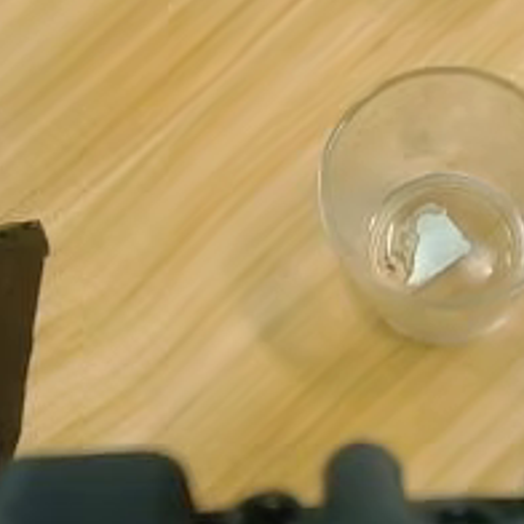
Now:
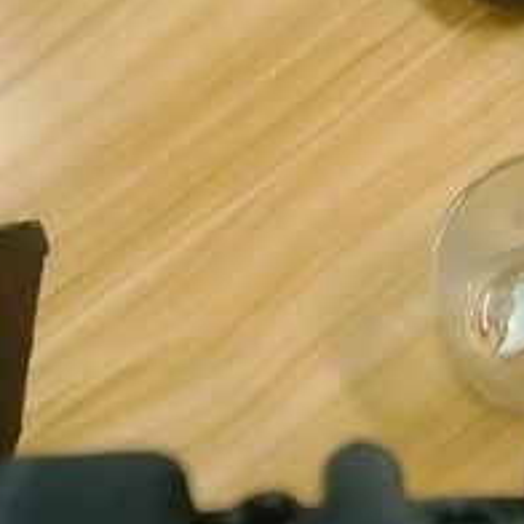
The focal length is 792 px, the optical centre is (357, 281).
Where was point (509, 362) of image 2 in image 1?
[417, 294]
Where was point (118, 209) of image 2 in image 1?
[10, 175]
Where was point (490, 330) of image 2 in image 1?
[397, 264]
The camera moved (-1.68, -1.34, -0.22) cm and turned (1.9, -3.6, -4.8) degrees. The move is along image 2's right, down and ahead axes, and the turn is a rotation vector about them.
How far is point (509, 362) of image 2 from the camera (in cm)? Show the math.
Same point in image 1: (417, 294)
Lens distortion: small
Corrected for the turn = (417, 294) rotated by (-1.9, 3.6, 4.8) degrees = (465, 328)
Shift in x = 465 - 509 = -44 px
Pixels from centre = 465 - 357 = 108 px
Depth = (focal length · move right - pixels from centre · move ahead) / shift = (792 · (-1.68) - 108 · (-0.22)) / (-44) = (-1330.56 - (-23.76)) / (-44) = -1306.8 / (-44) = 29.7 cm
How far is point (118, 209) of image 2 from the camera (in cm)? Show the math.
Same point in image 1: (10, 175)
Lens distortion: small
Corrected for the turn = (10, 175) rotated by (-1.9, 3.6, 4.8) degrees = (78, 178)
Shift in x = 78 - 118 = -40 px
Pixels from centre = 78 - 357 = -279 px
Depth = (focal length · move right - pixels from centre · move ahead) / shift = (792 · (-1.68) - (-279) · (-0.22)) / (-40) = (-1330.56 - 61.38) / (-40) = -1391.94 / (-40) = 34.8 cm
